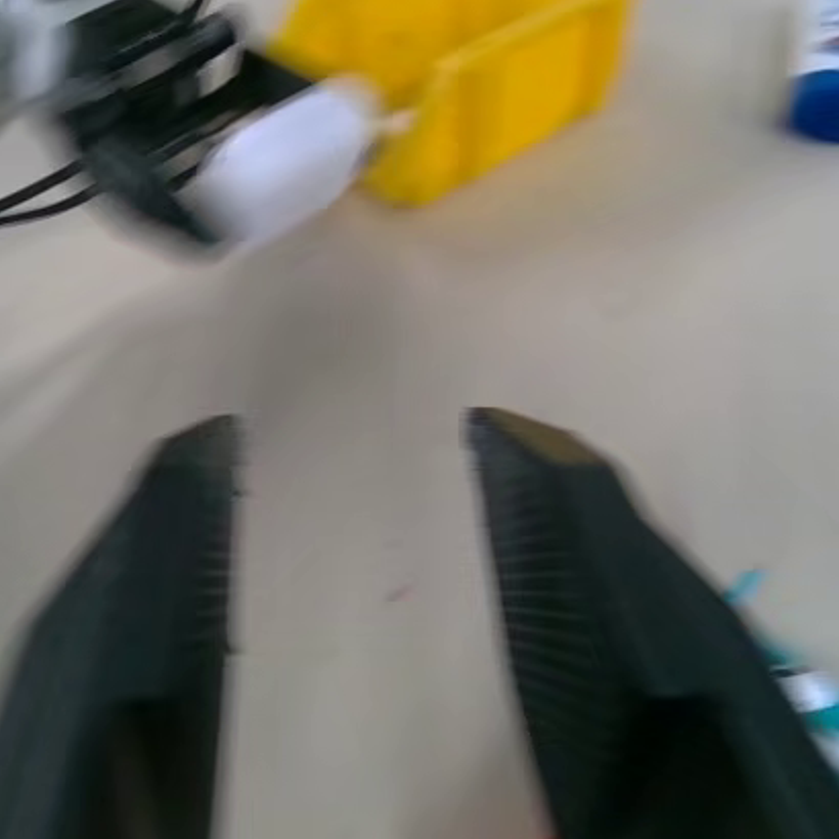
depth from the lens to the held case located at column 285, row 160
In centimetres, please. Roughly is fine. 22 cm, roughly.
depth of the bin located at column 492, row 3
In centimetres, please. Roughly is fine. 48 cm, roughly.
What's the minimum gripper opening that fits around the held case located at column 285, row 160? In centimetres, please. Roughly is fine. It's about 3 cm across.
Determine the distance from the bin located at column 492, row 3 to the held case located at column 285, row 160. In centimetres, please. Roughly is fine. Estimated: 32 cm.
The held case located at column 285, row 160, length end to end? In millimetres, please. Roughly 61 mm at its longest.
